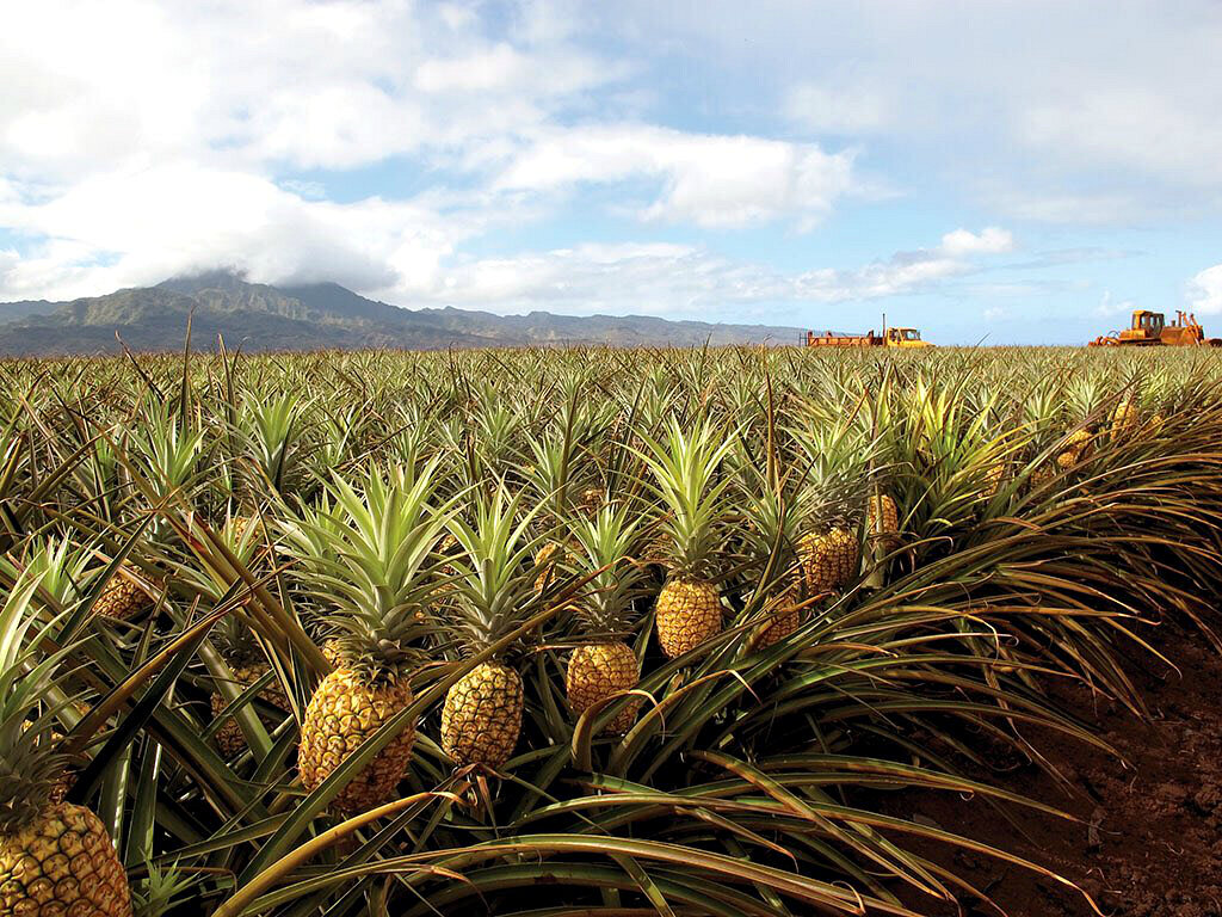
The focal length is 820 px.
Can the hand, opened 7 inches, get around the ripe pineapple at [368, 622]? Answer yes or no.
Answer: yes
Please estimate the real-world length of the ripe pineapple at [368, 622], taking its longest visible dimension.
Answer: 15.0 inches
